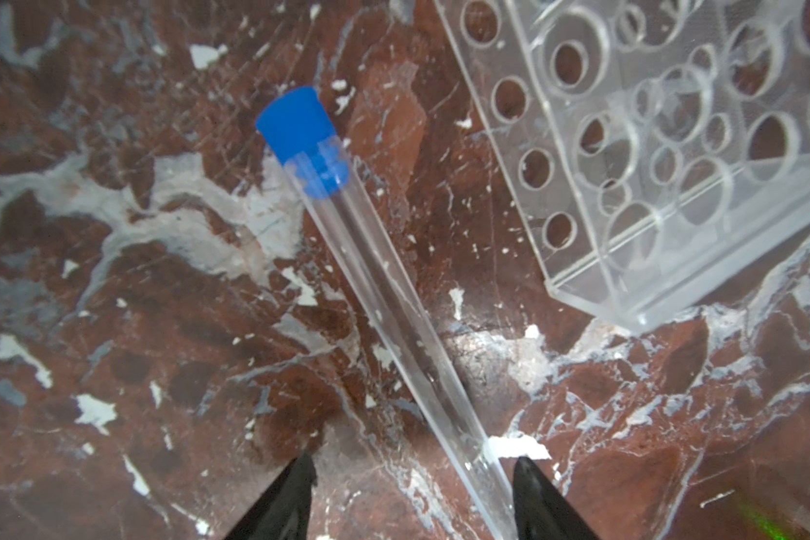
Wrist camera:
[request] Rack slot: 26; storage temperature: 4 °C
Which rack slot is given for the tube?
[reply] Slot 26
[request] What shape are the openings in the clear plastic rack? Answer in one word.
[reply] Round
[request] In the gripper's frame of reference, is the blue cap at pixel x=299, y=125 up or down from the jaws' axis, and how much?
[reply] 8.5 cm up
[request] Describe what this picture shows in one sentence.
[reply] A clear tube with a blue stopper lies on a brown and white marbled surface beside a clear plastic rack, with the dark tips of a gripper at the bottom edge.
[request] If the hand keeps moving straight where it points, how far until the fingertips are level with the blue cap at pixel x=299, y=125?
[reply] 2.1 cm
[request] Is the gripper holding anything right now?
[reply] No, its fingers are open and not gripping anything.
